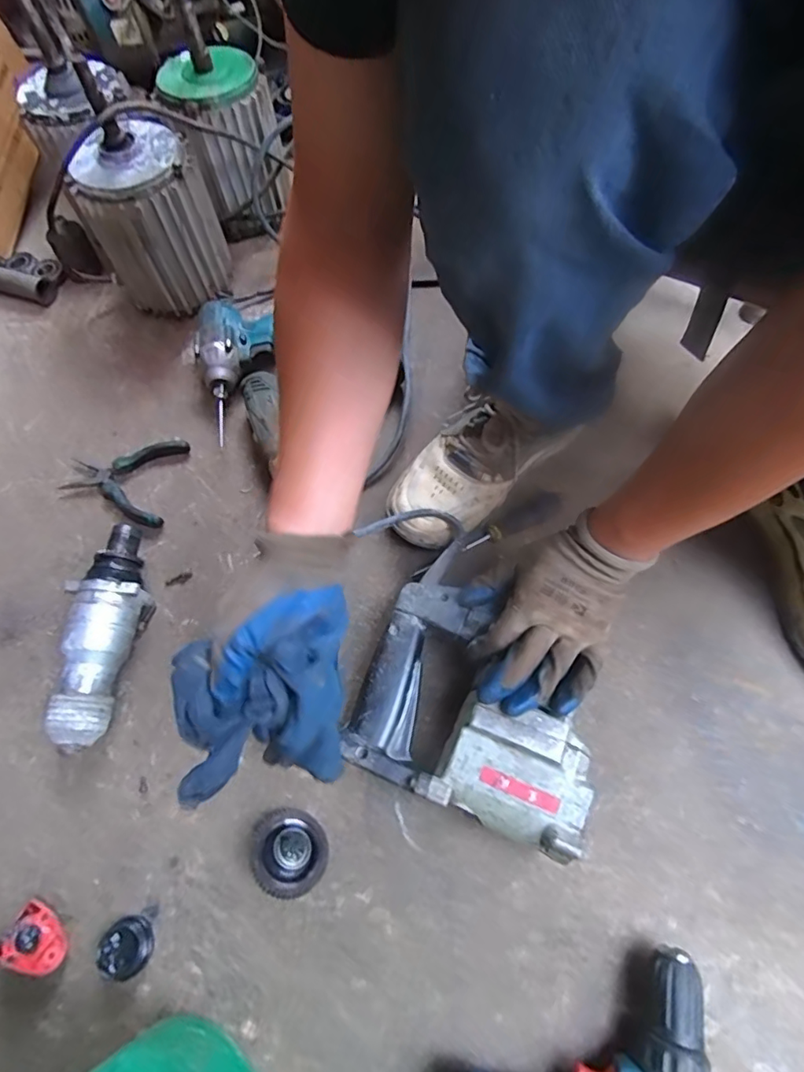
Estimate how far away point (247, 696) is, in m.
0.326
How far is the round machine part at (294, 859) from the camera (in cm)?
45.2
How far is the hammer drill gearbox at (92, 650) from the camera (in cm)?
53.3
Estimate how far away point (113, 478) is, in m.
0.620
